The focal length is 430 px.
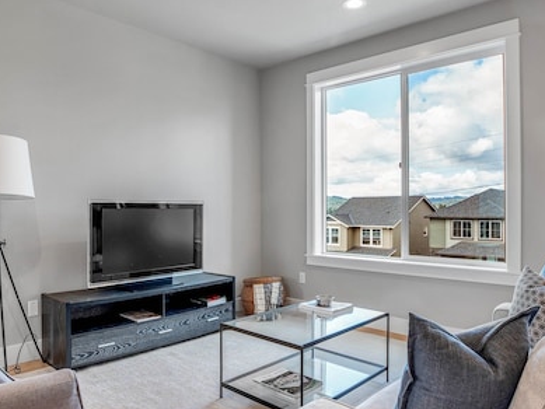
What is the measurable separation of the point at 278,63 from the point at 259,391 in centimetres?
352

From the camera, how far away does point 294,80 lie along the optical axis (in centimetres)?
468

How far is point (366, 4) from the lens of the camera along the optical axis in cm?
340

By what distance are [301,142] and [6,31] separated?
111 inches

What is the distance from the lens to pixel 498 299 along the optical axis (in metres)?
3.43

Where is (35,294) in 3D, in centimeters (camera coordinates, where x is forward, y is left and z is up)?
(315, 177, -67)

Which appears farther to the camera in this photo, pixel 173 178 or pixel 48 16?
pixel 173 178

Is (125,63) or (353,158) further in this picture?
(353,158)

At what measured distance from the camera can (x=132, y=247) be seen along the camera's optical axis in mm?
3396

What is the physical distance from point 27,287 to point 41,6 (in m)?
2.11

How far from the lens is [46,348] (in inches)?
122

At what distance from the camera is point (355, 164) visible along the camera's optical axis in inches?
172

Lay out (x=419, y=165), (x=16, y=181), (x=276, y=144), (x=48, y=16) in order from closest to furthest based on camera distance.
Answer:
(x=16, y=181), (x=48, y=16), (x=419, y=165), (x=276, y=144)

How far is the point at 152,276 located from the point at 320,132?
2.31 m

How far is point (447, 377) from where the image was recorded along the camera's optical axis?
1.15 metres

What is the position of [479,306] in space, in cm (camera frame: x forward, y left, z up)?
(350, -166, -81)

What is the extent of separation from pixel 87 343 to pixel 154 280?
2.65 feet

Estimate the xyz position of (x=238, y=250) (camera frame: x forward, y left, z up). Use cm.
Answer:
(474, 38, -50)

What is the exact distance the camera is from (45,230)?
3208 mm

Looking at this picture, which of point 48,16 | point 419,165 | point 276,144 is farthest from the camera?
point 276,144

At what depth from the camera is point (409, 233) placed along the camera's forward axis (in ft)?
13.0

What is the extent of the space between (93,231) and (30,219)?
464 mm

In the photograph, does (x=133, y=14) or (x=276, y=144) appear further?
(x=276, y=144)
